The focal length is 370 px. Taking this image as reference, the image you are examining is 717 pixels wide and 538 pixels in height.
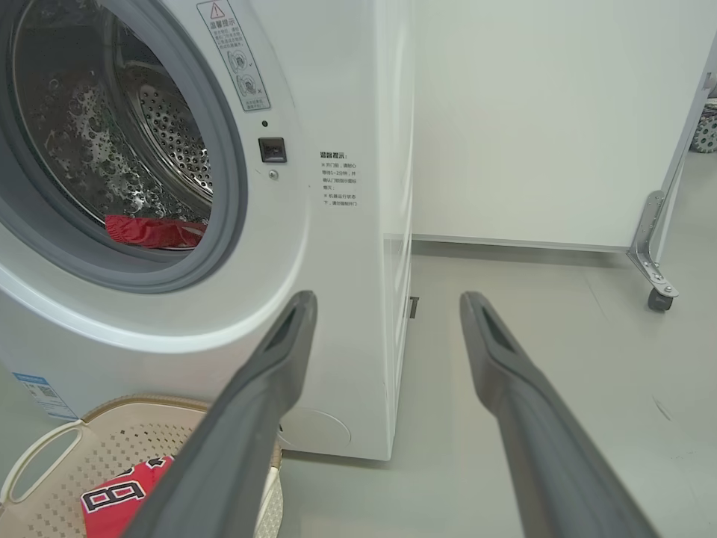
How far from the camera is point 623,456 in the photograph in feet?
1.67

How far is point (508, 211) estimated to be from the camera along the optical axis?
3.042 ft

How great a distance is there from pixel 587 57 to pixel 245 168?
30.08 inches

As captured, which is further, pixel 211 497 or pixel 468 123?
pixel 468 123

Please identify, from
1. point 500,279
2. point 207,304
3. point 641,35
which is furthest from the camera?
point 500,279

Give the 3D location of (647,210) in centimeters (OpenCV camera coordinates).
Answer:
(68.8, -14.2, 83.6)

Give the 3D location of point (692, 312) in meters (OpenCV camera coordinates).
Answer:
(0.767, 0.098, 0.776)

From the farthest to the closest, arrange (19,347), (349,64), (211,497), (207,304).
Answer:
1. (19,347)
2. (207,304)
3. (349,64)
4. (211,497)

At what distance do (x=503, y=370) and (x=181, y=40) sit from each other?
0.34 m

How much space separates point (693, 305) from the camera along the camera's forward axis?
794 mm

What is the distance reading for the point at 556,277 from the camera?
36.88 inches

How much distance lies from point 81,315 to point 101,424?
0.15 m

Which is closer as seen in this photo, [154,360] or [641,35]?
[154,360]

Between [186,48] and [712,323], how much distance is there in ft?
3.46

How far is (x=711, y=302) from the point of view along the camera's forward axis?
0.80 meters

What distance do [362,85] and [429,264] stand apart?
801mm

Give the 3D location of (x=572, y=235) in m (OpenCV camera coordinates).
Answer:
(0.548, -0.086, 0.914)

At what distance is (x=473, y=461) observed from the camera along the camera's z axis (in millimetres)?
527

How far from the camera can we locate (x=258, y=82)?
0.30 meters

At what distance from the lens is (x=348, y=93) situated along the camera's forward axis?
276 millimetres

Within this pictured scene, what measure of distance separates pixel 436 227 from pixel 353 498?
704mm

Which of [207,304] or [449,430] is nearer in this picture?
[207,304]

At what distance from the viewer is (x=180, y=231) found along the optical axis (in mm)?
495
